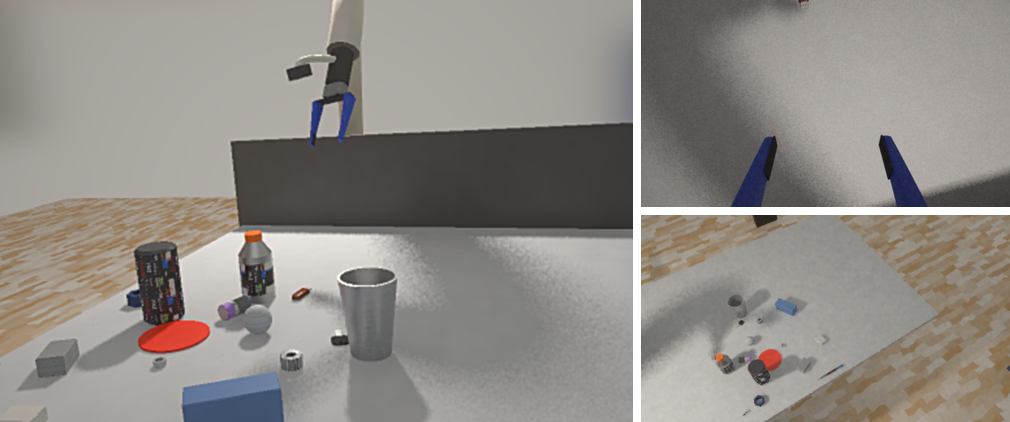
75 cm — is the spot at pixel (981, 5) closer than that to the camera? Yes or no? Yes.
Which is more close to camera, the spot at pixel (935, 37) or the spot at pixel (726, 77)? The spot at pixel (935, 37).
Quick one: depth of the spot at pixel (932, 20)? 33.2 cm.
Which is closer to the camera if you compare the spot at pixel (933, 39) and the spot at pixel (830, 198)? The spot at pixel (933, 39).
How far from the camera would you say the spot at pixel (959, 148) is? 35.1 cm.
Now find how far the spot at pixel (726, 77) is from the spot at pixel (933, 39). 38.3 cm.
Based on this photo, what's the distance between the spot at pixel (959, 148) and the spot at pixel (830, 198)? 25.3 cm.
